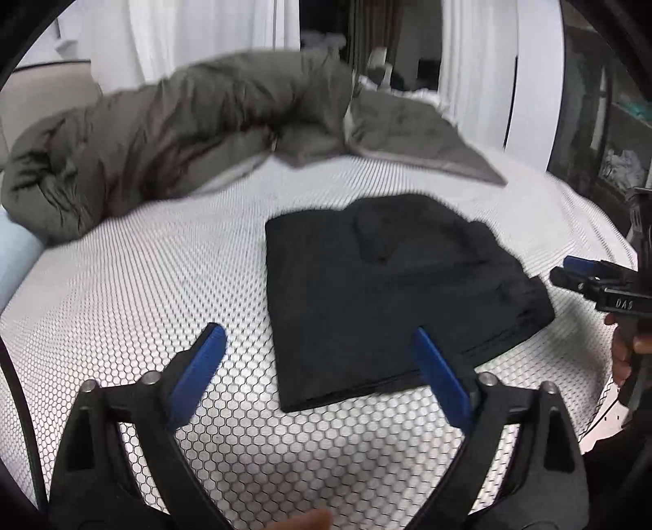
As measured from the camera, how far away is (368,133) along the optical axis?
0.688 metres

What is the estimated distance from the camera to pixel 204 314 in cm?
26.2

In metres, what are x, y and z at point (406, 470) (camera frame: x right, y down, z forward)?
(0.069, 0.169, 0.144)

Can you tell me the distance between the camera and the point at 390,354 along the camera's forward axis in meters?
0.215

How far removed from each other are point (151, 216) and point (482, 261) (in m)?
0.609

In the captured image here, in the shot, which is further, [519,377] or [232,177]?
[232,177]

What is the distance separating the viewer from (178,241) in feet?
1.206

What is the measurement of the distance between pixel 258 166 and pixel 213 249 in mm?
345

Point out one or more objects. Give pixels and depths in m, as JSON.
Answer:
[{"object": "rumpled olive duvet", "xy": [163, 135], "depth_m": 0.415}, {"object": "honeycomb-patterned mattress", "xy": [163, 285], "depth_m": 0.293}]

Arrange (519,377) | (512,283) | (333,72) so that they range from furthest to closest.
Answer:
(333,72), (512,283), (519,377)

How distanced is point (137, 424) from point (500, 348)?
0.307 metres

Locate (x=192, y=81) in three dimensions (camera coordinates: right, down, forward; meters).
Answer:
(-0.315, -0.445, 0.419)

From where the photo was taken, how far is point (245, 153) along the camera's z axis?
0.567 meters

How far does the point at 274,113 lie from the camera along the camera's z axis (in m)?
0.598

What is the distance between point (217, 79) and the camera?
455 millimetres

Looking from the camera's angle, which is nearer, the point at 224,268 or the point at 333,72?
the point at 224,268

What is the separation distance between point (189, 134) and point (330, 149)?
0.376 metres

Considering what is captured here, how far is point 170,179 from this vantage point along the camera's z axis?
0.452m
